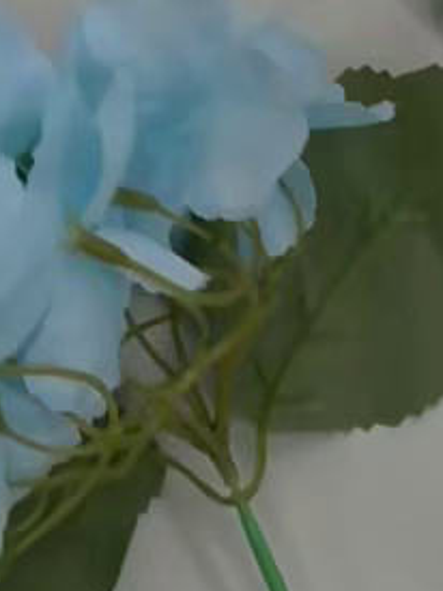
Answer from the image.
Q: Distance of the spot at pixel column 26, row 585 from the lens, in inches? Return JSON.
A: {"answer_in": 8.3}
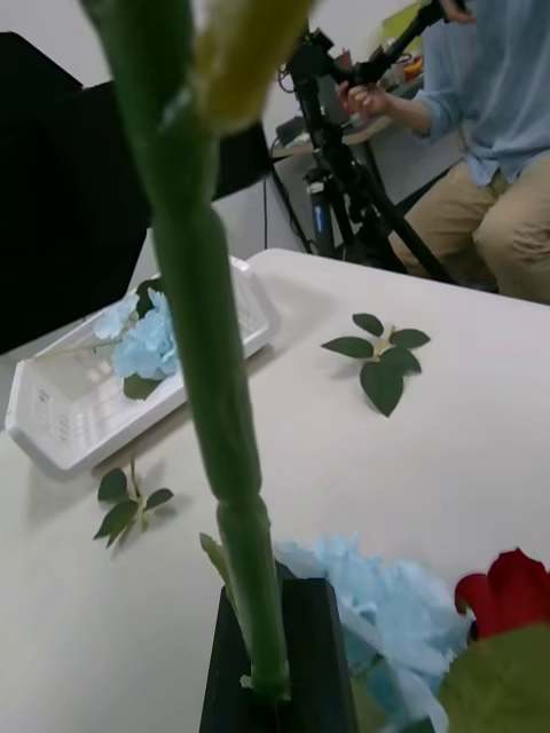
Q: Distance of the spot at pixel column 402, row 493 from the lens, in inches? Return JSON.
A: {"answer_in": 14.5}
